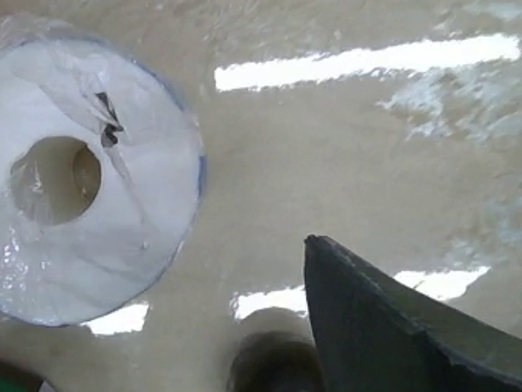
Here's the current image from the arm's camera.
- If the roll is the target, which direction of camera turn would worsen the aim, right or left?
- Right
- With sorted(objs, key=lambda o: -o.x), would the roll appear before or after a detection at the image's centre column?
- After
